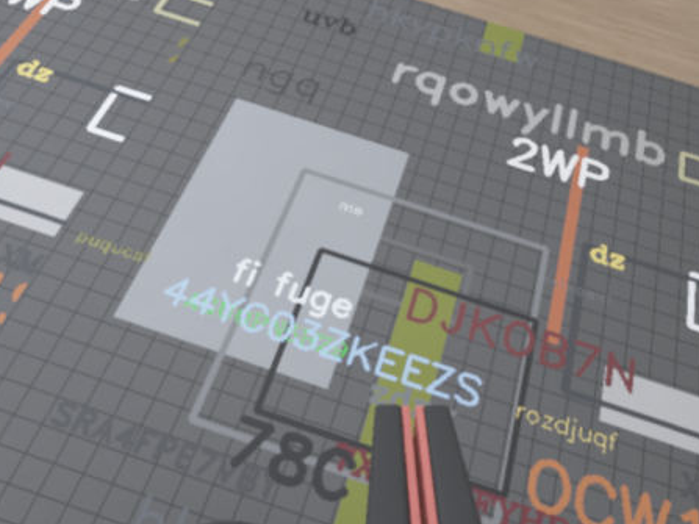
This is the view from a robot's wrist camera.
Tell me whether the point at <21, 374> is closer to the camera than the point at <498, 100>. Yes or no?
Yes
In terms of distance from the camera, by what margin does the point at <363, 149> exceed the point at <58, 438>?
3.3 inches
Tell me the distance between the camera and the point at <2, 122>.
11.8 inches
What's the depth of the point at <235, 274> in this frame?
10.9 inches
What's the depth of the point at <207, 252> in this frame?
11.0 inches
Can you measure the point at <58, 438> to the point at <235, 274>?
3.5 inches
